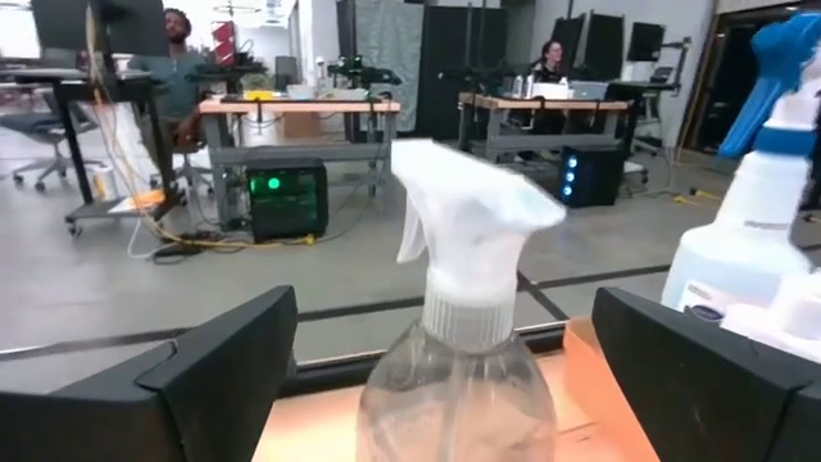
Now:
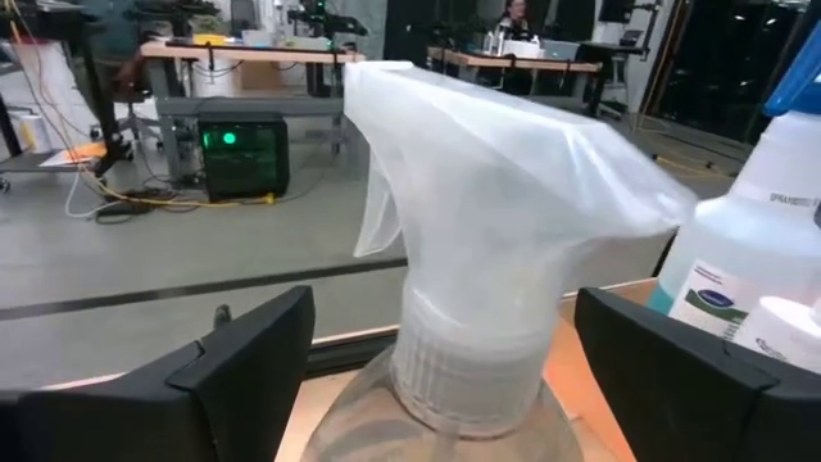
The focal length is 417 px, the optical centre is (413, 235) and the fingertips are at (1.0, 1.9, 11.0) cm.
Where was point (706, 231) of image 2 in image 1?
[694, 254]
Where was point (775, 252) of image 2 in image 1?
[750, 269]
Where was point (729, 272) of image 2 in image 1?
[715, 288]
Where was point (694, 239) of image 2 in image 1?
[685, 262]
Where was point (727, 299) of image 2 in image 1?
[716, 313]
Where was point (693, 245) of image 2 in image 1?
[685, 268]
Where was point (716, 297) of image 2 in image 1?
[707, 311]
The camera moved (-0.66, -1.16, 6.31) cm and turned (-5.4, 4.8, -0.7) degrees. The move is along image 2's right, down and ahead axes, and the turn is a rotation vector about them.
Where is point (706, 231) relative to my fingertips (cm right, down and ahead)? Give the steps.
Same point in image 1: (694, 254)
Lens distortion: small
Without the rotation = (694, 254) rotated by (5.4, -4.8, 0.7) degrees = (646, 218)
Parallax in x = 646 - 706 = -60 px
Pixels from centre = 646 - 413 = 233 px
Depth = (focal length * move right - pixels from centre * move ahead) / parallax = (417 * (-0.66) - 233 * 6.31) / (-60) = (-275.22 - 1470.23) / (-60) = -1745.45 / (-60) = 29.1 cm
Right of the camera ~ 20.7 cm
Down from the camera ~ -0.2 cm
From the fingertips = (right, down, depth) - fingertips = (20.7, -0.2, 29.1) - (1.0, 1.9, 11.0) = (19.7, -2.1, 18.1) cm
Between the fingers? no
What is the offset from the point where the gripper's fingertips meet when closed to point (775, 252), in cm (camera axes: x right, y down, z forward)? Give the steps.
Same point in image 1: (750, 269)
Lens distortion: small
Without the rotation = (750, 269) rotated by (5.4, -4.8, 0.7) degrees = (695, 232)
Parallax in x = 695 - 775 = -80 px
Pixels from centre = 695 - 413 = 282 px
Depth = (focal length * move right - pixels from centre * move ahead) / parallax = (417 * (-0.66) - 282 * 6.31) / (-80) = (-275.22 - 1779.42) / (-80) = -2054.64 / (-80) = 25.7 cm
Right of the camera ~ 22.6 cm
Down from the camera ~ 1.1 cm
From the fingertips = (right, down, depth) - fingertips = (22.6, 1.1, 25.7) - (1.0, 1.9, 11.0) = (21.6, -0.8, 14.7) cm
Between the fingers? no
